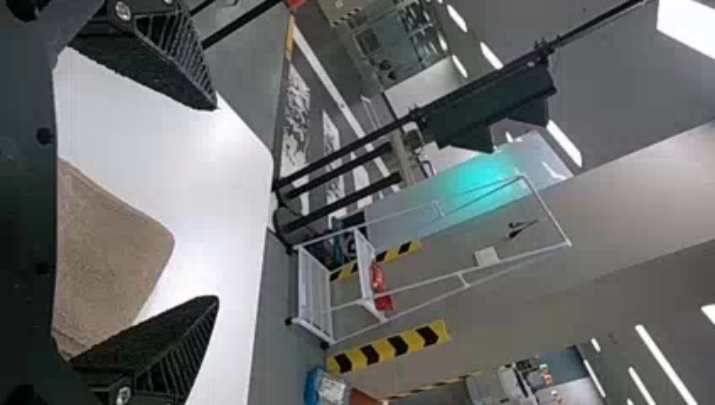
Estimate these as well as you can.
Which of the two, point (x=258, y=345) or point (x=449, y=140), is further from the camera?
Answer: Point (x=449, y=140)
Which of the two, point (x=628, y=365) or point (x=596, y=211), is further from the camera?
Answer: Point (x=628, y=365)
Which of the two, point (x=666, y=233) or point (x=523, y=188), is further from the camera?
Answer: Point (x=523, y=188)
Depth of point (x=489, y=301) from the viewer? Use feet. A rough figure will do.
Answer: 7 ft
